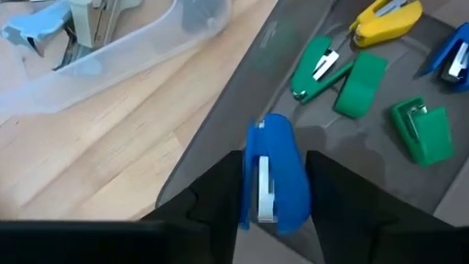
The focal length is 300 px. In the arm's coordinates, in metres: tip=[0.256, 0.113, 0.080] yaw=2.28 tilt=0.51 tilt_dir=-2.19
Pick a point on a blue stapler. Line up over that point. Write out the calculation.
Blue stapler: at (272, 172)
Going straight down, the gripper lands at: (272, 164)
Error right in the picture ≈ 0.001 m
Error up in the picture ≈ -0.002 m
Picture right, in the arm's axes = (cos(yaw), sin(yaw)) = (cos(2.28), sin(2.28)) = (-0.651, 0.759)
Picture up, in the arm's axes = (-sin(yaw), cos(yaw)) = (-0.759, -0.651)
Move = error right · picture right + error up · picture up = 0.001 · (-0.651, 0.759) + (-0.002) · (-0.759, -0.651) = (0.001, 0.002) m
New position = tip + move = (0.256, 0.113) + (0.001, 0.002) = (0.257, 0.115) m
Distance to move = √(0.001² + 0.002²) = 0.002 m
Lined up to begin with (within 0.02 m)? 0.002 < 0.02, so yes
